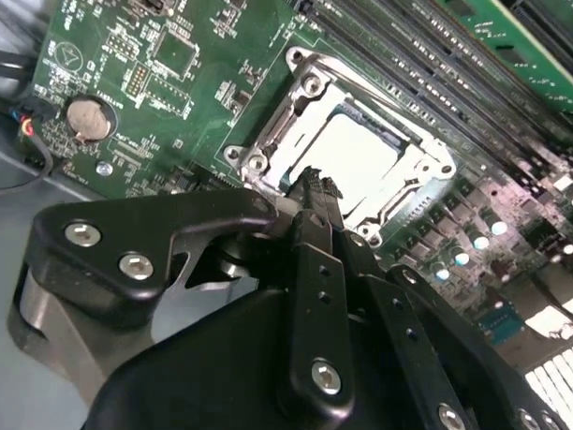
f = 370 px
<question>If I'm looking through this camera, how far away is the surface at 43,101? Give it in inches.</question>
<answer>7.0 inches.</answer>
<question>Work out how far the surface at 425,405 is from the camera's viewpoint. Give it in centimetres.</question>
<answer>6.5 centimetres.</answer>
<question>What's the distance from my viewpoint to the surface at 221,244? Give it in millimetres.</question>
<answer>107 millimetres.</answer>
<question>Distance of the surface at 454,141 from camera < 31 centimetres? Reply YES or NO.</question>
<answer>YES.</answer>
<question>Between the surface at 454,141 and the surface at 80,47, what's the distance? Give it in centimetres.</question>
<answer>18.0 centimetres.</answer>
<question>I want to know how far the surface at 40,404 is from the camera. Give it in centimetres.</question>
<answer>27.1 centimetres.</answer>
